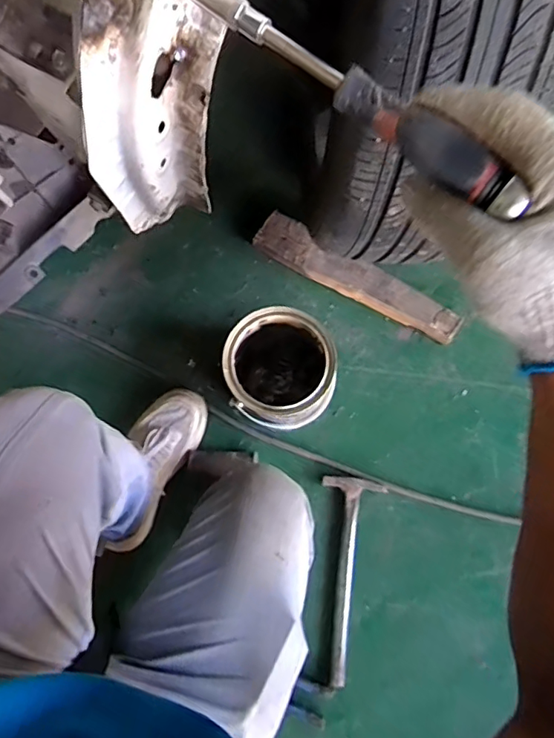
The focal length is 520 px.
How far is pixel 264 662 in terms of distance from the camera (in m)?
0.524

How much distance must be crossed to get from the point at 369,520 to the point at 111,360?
1.683 feet

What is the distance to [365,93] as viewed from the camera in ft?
0.820

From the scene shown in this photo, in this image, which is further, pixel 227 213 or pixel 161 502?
pixel 227 213

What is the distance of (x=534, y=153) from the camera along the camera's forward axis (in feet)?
0.749

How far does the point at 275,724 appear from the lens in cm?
52.6

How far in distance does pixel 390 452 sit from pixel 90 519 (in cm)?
55.5

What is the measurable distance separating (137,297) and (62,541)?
23.38 inches

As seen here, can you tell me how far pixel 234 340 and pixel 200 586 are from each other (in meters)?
0.332

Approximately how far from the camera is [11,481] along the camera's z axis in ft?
1.215

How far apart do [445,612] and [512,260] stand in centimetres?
70.4

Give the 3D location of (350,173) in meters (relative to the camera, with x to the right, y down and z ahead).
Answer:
(0.076, -0.203, 0.538)

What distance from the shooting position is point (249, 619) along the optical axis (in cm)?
54.5

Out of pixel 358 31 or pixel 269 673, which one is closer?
pixel 358 31

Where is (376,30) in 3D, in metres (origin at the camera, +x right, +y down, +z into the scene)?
(0.082, -0.279, 0.429)

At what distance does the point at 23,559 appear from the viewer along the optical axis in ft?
1.248

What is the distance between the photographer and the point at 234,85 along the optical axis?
92.5 cm

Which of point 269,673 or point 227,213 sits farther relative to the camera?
point 227,213

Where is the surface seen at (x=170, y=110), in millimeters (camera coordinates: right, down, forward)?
(-77, -188, 377)

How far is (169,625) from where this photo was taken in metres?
0.552

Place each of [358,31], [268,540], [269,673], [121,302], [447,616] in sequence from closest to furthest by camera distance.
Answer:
[358,31]
[269,673]
[268,540]
[447,616]
[121,302]

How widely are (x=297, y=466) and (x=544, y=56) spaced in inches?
24.47

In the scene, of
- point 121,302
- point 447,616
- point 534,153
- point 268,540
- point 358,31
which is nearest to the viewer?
point 534,153
